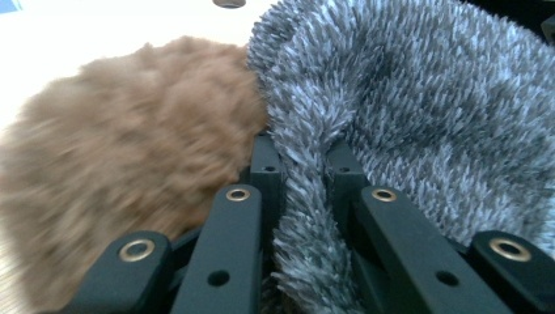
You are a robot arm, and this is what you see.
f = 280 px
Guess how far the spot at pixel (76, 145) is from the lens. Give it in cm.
around 9.9cm

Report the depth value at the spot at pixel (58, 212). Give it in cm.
around 9.5cm

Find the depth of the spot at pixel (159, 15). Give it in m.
around 0.362m

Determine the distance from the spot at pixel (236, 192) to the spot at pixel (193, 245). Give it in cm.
around 1.8cm

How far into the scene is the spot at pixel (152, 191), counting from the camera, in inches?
around 3.8in

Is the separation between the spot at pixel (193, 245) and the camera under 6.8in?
yes

